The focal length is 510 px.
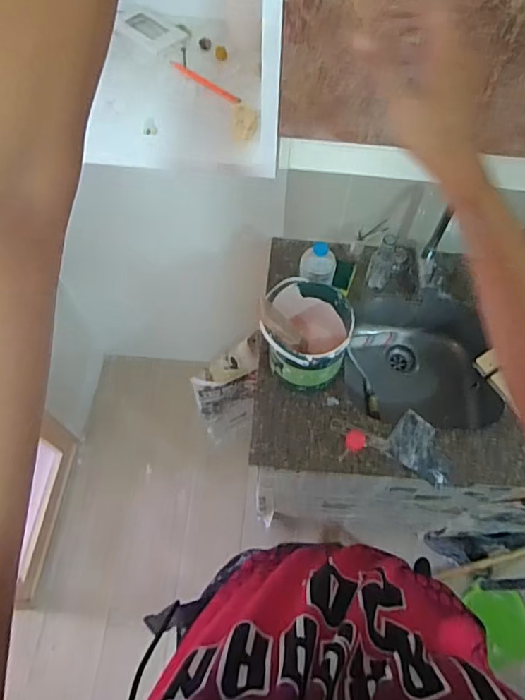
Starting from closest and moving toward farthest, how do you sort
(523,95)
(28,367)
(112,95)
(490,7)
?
(28,367) → (490,7) → (523,95) → (112,95)

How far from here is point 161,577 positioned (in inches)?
74.70

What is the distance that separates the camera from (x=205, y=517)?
1976mm

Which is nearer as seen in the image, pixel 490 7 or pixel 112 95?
pixel 490 7

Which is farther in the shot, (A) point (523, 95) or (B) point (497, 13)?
(A) point (523, 95)

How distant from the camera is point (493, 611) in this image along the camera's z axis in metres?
1.766

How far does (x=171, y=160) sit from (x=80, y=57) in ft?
1.662

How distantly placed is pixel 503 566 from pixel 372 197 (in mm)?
1333

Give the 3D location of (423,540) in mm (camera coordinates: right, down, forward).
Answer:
(570, 654, 1860)

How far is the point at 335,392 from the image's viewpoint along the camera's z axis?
1.191 metres

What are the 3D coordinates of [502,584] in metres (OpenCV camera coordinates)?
(0.799, 0.763, 1.756)

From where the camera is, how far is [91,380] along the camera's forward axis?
81.20 inches

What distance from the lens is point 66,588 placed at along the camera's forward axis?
1.959 metres

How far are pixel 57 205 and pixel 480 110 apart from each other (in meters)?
0.500

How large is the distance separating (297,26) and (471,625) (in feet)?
2.115

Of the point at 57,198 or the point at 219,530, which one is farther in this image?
the point at 219,530

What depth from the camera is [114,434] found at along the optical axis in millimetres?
2138

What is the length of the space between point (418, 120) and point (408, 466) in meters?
0.867

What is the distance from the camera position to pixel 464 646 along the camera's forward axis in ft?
1.765

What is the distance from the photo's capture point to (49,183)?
0.226m

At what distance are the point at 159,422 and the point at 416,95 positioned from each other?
1.978 m

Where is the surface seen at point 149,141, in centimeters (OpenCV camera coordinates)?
(-15.8, -29.7, 69.5)

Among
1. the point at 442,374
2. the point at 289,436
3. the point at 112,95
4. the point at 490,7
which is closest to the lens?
the point at 490,7
